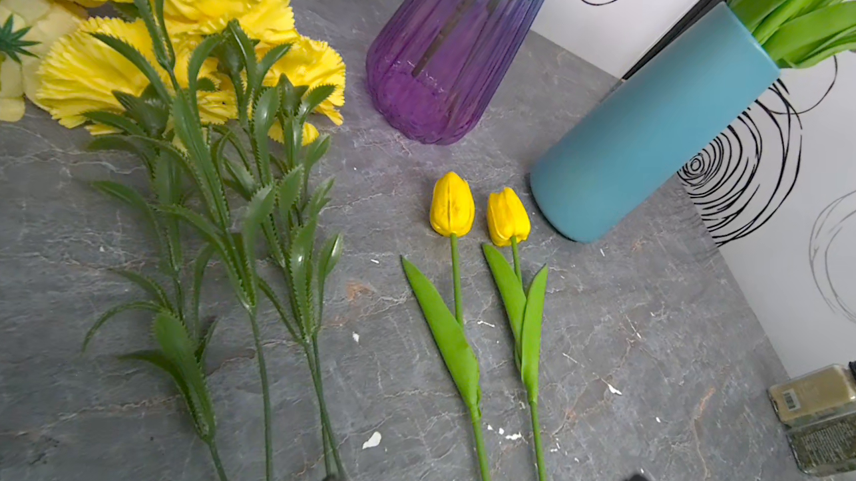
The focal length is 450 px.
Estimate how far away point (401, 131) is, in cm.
37.7
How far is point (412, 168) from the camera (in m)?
0.368
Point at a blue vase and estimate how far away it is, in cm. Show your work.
Position in the image: (661, 116)
Edge pixels: (615, 88), (682, 164)
Apparent size = sqrt((682 - 615)^2 + (164 - 88)^2) = 101 px
Real size: about 8.4 cm
Distance = focal length * real size / apparent size = 450 * 8.4 / 101 = 37.4 cm
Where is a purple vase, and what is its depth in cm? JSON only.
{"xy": [444, 50], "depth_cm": 33.1}
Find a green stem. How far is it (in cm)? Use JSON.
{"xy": [484, 466], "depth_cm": 26.1}
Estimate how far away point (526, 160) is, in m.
0.486
